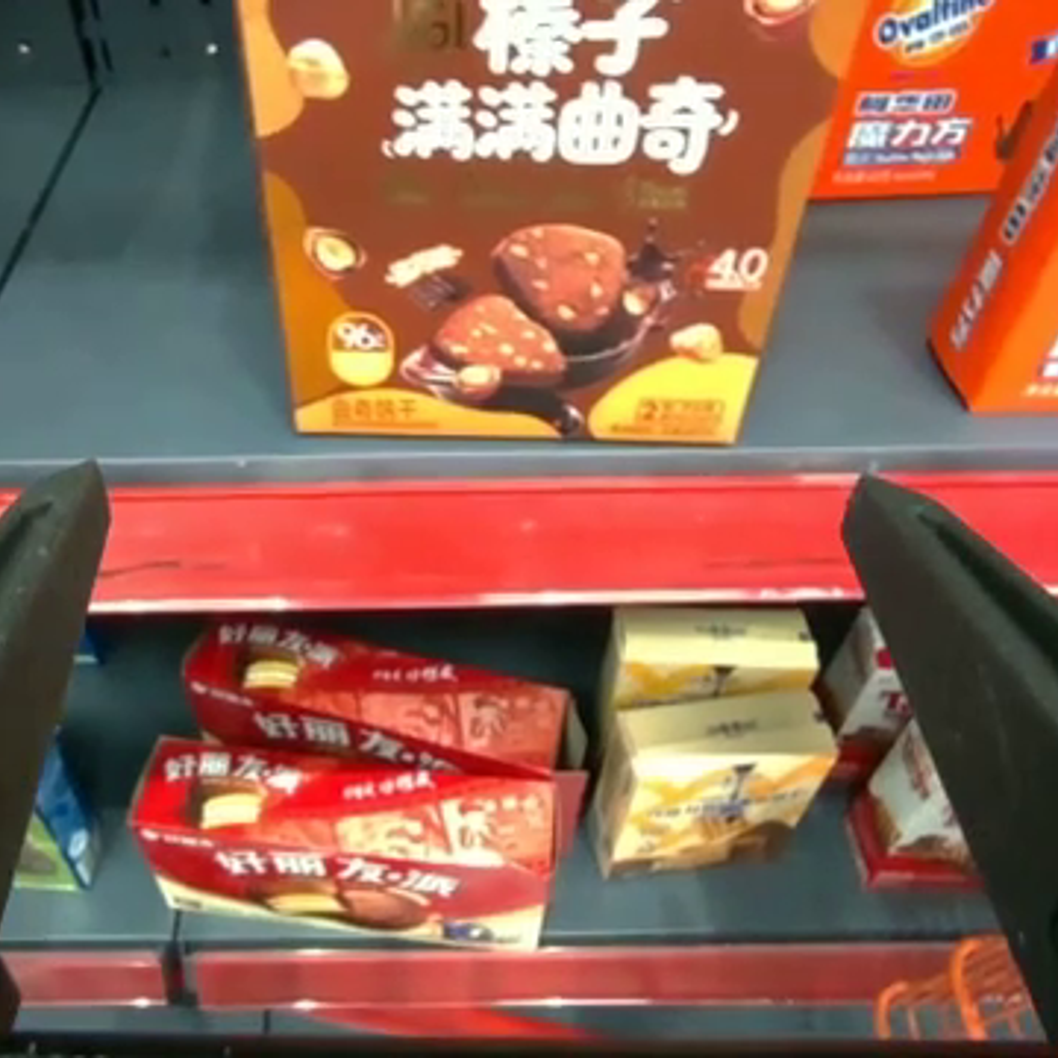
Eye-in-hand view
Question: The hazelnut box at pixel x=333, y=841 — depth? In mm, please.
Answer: 528 millimetres

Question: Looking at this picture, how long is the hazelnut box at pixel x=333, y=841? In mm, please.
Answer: 235 millimetres

